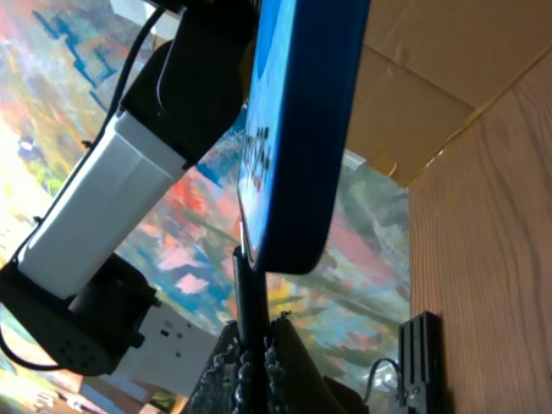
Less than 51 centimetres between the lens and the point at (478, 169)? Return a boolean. False
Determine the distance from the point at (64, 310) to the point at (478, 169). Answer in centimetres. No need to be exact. About 63 centimetres.
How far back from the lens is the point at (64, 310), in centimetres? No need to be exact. About 32 centimetres.
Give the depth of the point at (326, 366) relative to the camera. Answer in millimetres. About 1564 millimetres.
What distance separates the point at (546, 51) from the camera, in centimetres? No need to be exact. About 65 centimetres.
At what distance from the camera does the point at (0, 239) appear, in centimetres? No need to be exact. About 164 centimetres.
